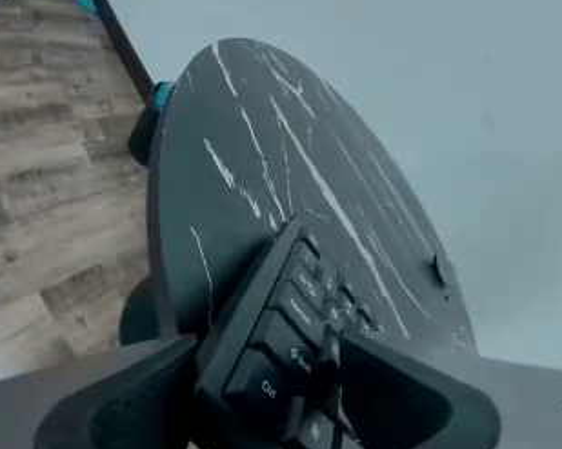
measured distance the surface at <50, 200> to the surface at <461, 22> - 50.0 inches
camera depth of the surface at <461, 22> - 21.3 inches
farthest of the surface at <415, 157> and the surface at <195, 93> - The surface at <415, 157>
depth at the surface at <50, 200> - 26.6 inches
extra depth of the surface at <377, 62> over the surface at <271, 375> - 23.2 inches
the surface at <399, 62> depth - 25.7 inches
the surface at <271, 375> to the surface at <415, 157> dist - 30.9 inches
